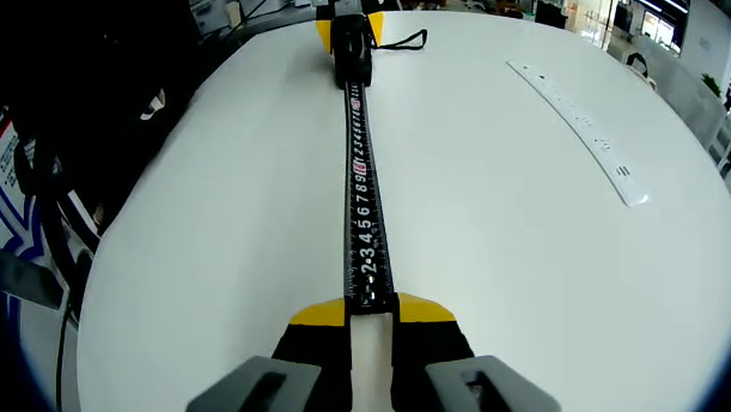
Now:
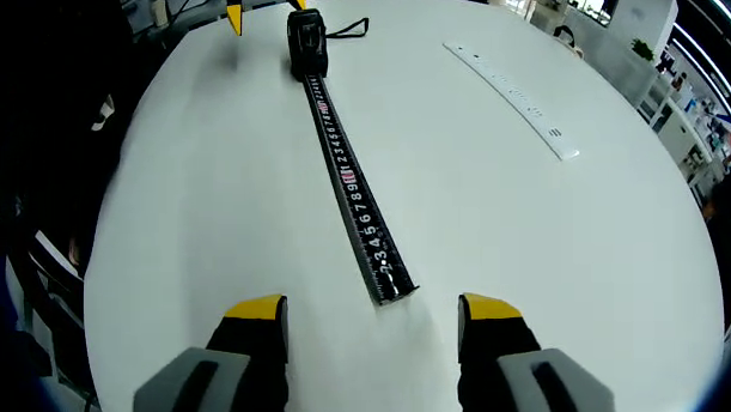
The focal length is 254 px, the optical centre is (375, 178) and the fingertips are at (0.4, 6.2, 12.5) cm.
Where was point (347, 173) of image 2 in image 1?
[360, 165]
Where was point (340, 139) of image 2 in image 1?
[363, 134]
